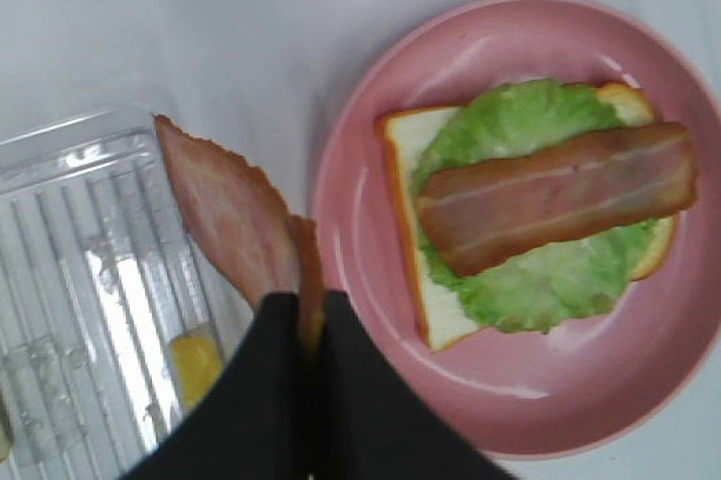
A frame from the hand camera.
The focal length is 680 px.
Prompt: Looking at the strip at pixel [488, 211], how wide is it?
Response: Around 1.7 inches.

